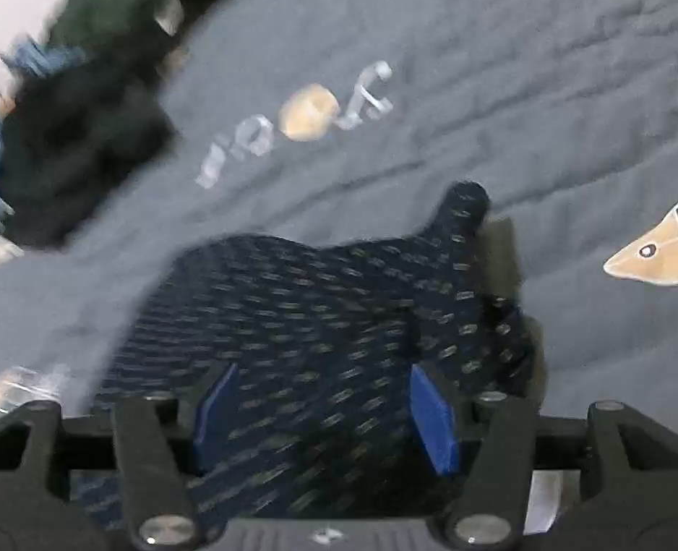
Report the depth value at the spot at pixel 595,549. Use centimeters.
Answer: Maybe 5.2 centimeters.
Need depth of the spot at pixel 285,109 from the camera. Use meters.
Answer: Maybe 0.510 meters.
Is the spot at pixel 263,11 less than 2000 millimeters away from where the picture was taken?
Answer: Yep.
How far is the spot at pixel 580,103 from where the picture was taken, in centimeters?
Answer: Close to 32.1 centimeters.
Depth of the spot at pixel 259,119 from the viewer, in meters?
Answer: I'd estimate 0.517 meters.
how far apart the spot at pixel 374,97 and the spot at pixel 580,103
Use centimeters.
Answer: Somewhere around 18.8 centimeters.
